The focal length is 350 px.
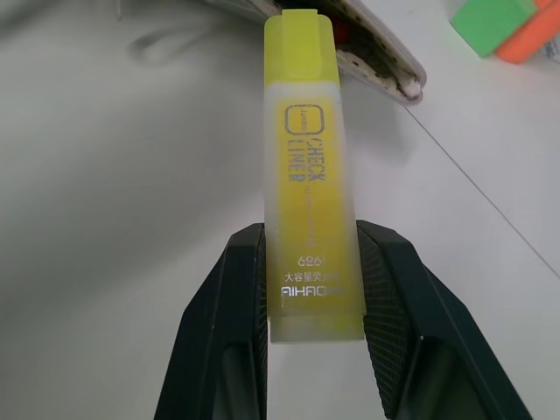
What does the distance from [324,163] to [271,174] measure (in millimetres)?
15

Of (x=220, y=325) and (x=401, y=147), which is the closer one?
(x=220, y=325)

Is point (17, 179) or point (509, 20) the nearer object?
point (17, 179)

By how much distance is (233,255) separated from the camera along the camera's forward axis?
76mm

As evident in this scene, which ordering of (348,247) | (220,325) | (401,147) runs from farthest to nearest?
(401,147)
(348,247)
(220,325)

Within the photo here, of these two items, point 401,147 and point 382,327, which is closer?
point 382,327

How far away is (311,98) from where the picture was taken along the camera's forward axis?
105 millimetres

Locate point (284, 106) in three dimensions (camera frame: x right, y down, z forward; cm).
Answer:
(0.3, -3.1, 10.4)

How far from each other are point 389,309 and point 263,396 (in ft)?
0.101

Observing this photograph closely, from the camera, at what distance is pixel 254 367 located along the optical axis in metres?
0.061

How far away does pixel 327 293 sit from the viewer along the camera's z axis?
0.266 ft

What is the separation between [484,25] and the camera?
1.066ft

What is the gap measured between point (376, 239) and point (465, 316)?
24mm

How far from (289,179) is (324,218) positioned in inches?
0.56

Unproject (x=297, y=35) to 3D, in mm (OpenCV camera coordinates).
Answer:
(7, -59, 116)

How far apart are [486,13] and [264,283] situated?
372 mm

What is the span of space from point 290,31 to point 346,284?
3.41 inches

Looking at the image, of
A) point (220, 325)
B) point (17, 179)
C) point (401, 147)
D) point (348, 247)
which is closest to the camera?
point (220, 325)

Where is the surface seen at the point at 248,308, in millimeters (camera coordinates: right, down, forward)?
(-5, 18, 63)

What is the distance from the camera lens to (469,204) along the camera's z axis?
0.264 m

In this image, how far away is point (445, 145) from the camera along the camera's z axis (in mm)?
282

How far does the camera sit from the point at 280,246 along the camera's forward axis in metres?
0.086

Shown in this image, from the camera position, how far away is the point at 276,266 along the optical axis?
3.31 inches
